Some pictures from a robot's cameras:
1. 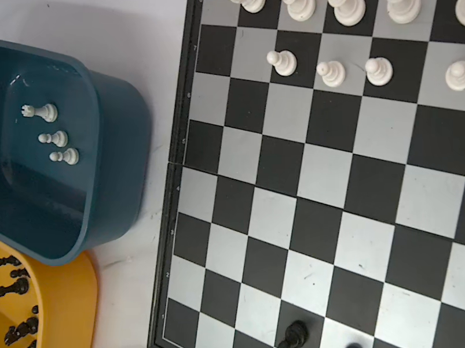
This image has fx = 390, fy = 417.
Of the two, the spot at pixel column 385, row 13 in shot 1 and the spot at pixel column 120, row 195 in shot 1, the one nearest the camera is the spot at pixel column 385, row 13 in shot 1.
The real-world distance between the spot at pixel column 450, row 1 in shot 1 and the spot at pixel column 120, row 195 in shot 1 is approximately 29.1 cm.
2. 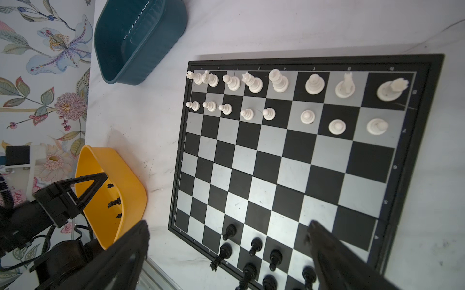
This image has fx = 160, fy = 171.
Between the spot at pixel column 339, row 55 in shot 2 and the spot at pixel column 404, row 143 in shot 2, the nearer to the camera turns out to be the spot at pixel column 404, row 143 in shot 2.
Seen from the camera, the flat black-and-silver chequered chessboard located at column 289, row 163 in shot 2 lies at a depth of 21.5 cm.
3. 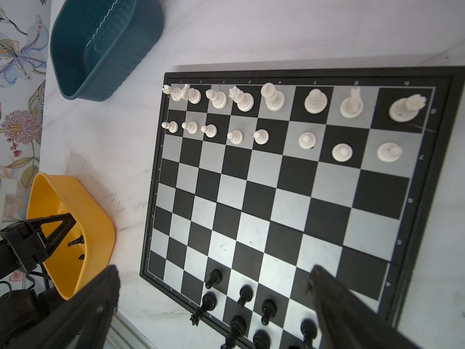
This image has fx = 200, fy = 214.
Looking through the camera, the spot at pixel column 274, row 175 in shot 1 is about 28.3 cm away.
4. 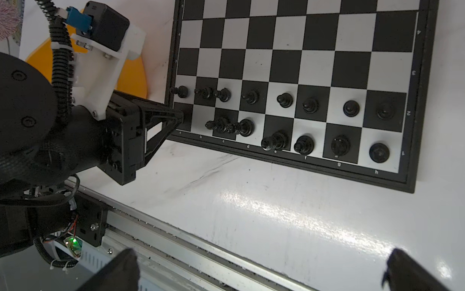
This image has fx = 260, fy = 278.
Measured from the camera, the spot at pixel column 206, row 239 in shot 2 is 28.6 cm away.
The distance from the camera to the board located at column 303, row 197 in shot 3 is 21.8 cm.
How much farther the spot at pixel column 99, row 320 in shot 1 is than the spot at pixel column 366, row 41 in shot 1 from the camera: 20.2 cm.
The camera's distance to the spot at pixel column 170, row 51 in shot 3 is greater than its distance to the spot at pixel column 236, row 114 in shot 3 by 6.4 cm.
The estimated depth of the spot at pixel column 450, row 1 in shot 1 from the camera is 20.7 cm.
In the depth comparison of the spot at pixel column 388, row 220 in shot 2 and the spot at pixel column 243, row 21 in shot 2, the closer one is the spot at pixel column 388, row 220 in shot 2.
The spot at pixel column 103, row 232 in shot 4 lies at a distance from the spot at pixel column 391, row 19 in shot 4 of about 52.0 cm.
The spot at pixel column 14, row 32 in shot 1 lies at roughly 50.8 cm from the camera.
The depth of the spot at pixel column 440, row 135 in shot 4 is 22.4 cm.
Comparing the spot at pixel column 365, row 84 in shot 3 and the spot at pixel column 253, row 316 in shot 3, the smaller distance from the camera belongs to the spot at pixel column 365, row 84 in shot 3.
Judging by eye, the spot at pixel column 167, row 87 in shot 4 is 37.1 cm from the camera.
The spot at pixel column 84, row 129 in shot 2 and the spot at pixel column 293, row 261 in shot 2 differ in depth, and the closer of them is the spot at pixel column 293, row 261 in shot 2.
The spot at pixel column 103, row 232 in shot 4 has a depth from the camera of 48.5 cm.
